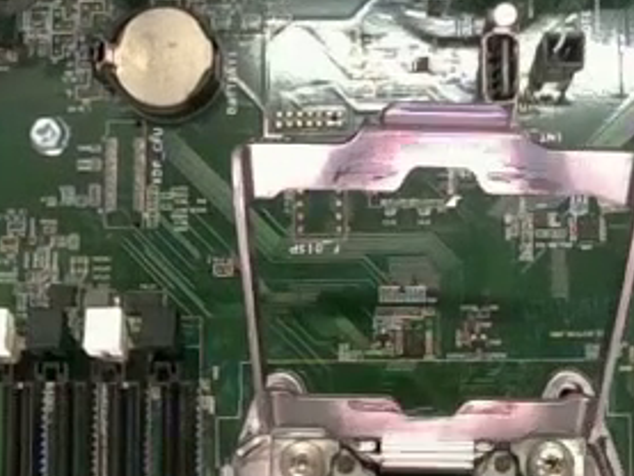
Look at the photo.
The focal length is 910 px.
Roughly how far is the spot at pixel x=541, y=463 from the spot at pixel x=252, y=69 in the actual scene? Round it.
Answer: about 10 centimeters
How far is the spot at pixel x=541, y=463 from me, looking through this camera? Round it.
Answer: about 16 centimeters
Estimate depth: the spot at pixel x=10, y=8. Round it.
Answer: about 17 centimeters
